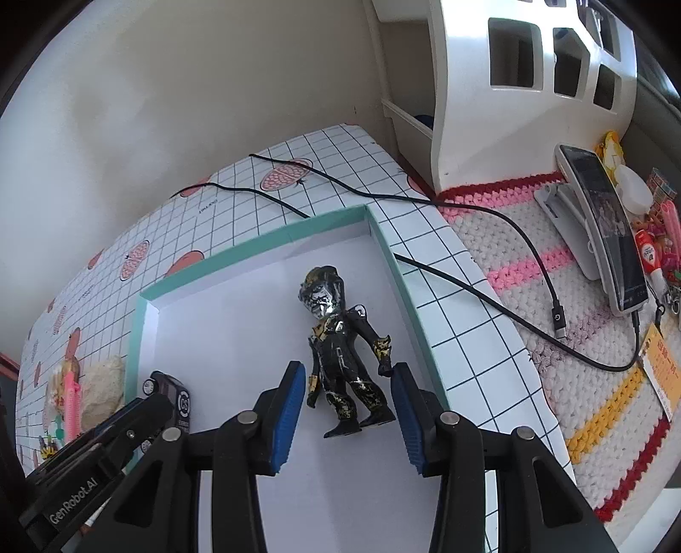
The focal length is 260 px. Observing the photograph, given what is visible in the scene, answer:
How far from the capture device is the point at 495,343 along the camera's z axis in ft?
0.48

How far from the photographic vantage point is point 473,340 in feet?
0.50

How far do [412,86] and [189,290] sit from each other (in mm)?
467

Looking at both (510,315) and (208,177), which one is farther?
(208,177)

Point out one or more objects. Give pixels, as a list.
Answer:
- stand (572, 228)

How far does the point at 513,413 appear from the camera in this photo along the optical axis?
12.4 cm

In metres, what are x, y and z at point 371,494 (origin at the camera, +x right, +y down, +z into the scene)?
(0.015, 0.108, 0.116)

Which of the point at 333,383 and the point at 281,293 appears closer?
the point at 333,383

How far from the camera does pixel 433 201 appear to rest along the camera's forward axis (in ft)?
0.70

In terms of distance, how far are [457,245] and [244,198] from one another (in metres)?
0.24

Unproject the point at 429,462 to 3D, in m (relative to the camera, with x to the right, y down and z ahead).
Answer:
(0.024, 0.047, 0.063)

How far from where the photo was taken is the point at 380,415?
0.12 meters

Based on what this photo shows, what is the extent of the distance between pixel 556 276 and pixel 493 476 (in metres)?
0.16

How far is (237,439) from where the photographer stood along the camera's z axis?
6.4 cm

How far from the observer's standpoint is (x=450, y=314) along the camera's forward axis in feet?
0.54

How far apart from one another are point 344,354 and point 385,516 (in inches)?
3.86

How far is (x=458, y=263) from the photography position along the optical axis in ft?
0.60

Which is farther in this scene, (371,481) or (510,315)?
(510,315)
